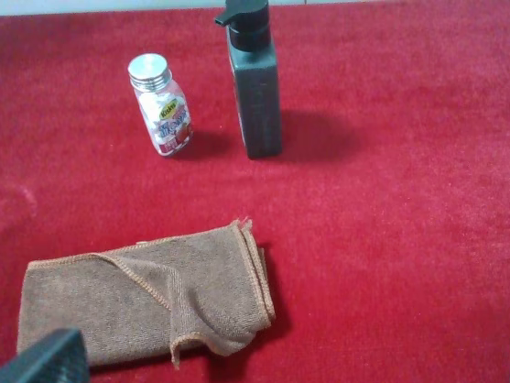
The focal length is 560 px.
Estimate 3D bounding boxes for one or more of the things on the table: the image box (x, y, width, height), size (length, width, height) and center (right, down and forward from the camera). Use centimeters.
- brown cloth: [17, 222, 258, 145], [17.3, 10.4, 4.8], [-7.8, 7.8, 39.8] cm
- small bottle with silver lid: [128, 53, 64, 104], [3.5, 3.5, 8.5], [-8.1, -6.9, 49.2] cm

